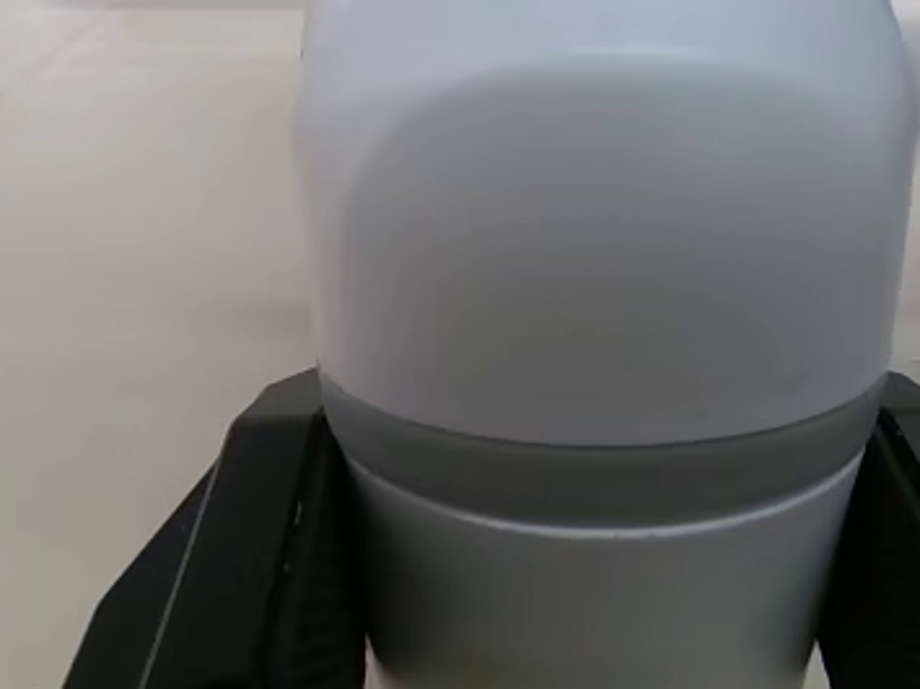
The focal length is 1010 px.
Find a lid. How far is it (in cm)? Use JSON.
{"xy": [605, 99], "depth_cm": 5.9}
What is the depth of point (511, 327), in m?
0.062
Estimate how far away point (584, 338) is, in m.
0.062
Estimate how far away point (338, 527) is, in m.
0.075
